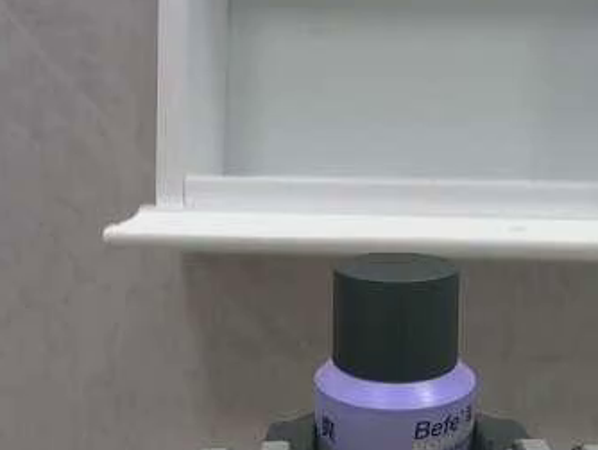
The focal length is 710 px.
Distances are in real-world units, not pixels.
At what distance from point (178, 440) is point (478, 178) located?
0.289 meters

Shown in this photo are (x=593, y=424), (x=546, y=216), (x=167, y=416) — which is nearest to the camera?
(x=546, y=216)

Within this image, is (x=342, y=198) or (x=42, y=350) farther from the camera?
(x=42, y=350)

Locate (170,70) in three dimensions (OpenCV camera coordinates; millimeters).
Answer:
(-73, -89, 423)

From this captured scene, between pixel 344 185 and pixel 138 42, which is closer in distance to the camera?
pixel 344 185

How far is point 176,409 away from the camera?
1.696 feet

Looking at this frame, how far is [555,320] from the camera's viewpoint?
473mm

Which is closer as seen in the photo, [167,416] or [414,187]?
[414,187]

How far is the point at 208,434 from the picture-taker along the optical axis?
512 mm

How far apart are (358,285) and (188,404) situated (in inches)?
14.41

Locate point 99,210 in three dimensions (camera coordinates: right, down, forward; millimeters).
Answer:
(-146, -10, 534)

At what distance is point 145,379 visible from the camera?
52.2 cm

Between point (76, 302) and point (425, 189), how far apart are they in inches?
11.25

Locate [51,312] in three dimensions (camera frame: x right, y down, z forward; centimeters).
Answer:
(-18.4, 6.6, 53.7)

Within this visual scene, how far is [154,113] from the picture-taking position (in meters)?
0.531

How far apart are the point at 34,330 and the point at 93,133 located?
0.154m

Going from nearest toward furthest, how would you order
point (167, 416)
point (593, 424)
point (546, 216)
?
point (546, 216)
point (593, 424)
point (167, 416)

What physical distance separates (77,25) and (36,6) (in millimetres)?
35

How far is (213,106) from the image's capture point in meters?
0.481

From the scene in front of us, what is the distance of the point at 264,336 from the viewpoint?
1.662 ft

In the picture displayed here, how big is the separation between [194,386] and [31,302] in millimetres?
139

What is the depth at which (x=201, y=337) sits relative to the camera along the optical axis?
0.515 meters

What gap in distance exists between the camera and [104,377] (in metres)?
0.528
